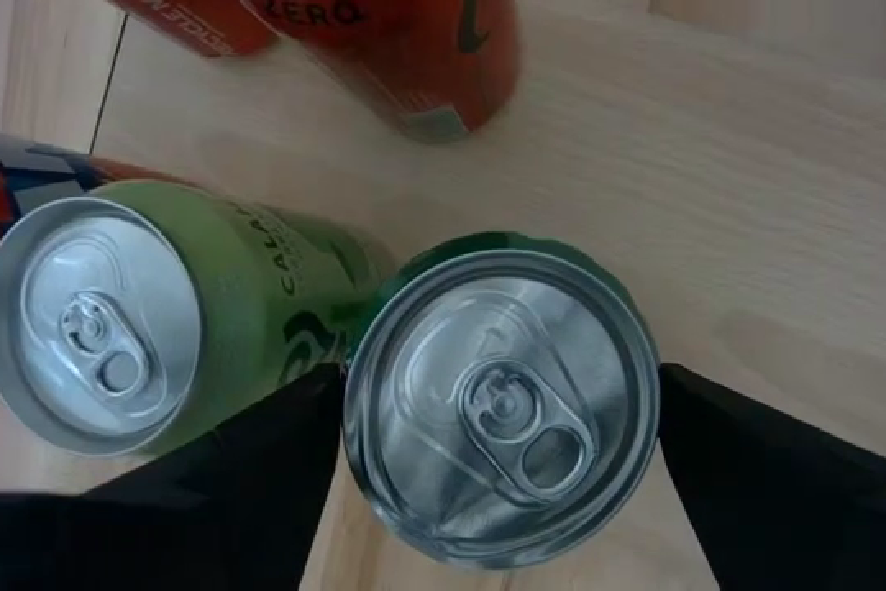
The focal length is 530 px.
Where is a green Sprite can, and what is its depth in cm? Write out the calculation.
Location: (502, 399)
Opposite edges: (346, 385), (656, 416)
Size in pixels = √((656 - 346)² + (416 - 385)²) = 312 px
True size ≈ 5.5 cm
Distance from the camera = focal length × true size / size in pixels = 530 × 5.5 / 312 = 9.3 cm
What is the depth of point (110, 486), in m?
0.06
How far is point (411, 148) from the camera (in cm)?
21.9
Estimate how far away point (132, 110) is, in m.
0.24
